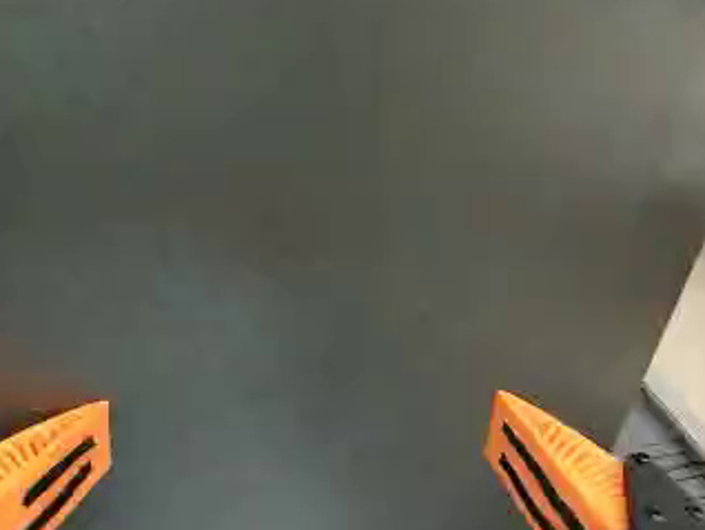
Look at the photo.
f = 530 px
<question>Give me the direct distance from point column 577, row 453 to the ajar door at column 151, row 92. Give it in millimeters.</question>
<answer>That's roughly 149mm.</answer>
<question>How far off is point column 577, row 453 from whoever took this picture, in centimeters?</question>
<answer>Close to 14.9cm.</answer>
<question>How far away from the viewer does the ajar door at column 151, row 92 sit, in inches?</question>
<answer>Looks like 5.3in.</answer>
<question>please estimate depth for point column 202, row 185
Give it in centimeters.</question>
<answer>Roughly 15.7cm.</answer>
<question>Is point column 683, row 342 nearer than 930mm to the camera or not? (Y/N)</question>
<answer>N</answer>
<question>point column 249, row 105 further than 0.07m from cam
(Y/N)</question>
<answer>Y</answer>
